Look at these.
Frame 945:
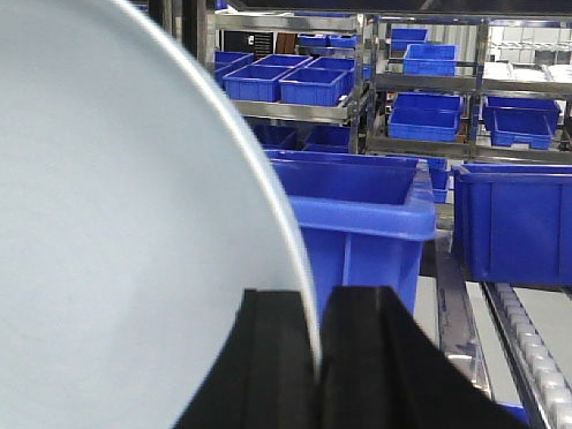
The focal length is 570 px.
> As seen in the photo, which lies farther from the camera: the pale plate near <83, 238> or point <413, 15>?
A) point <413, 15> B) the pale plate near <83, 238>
A) point <413, 15>
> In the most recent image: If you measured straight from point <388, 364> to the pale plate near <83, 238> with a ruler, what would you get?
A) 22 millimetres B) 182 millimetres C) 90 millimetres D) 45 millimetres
C) 90 millimetres
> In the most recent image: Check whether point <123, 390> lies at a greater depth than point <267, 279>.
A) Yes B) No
A) Yes
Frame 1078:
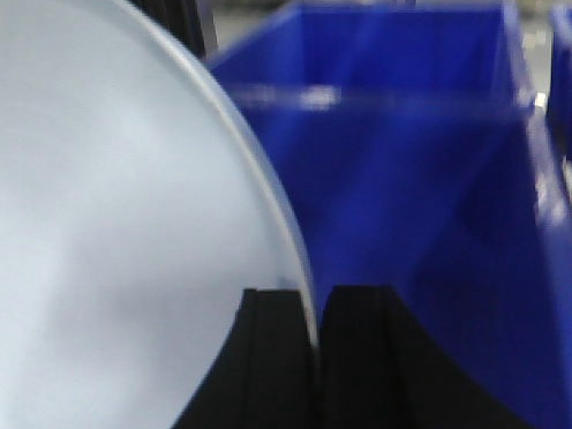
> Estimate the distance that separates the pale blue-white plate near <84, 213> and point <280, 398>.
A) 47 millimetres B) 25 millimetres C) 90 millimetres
C) 90 millimetres
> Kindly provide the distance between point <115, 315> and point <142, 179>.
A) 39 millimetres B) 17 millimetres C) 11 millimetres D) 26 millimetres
A) 39 millimetres
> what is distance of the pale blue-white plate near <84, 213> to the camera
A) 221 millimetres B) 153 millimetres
B) 153 millimetres
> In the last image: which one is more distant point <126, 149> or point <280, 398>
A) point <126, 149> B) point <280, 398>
A) point <126, 149>
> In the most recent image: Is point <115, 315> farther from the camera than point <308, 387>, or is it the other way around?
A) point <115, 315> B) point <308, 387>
A) point <115, 315>
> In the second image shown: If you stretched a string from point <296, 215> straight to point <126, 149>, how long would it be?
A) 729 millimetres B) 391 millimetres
B) 391 millimetres
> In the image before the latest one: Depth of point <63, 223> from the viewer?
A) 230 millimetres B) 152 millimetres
B) 152 millimetres
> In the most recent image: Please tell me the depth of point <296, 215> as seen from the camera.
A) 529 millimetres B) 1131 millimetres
A) 529 millimetres
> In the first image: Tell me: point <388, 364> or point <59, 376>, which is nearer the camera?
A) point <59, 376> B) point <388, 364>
B) point <388, 364>
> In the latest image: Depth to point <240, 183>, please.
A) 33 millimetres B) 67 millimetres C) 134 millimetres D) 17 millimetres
C) 134 millimetres
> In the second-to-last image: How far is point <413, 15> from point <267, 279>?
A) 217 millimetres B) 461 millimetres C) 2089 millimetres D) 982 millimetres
D) 982 millimetres
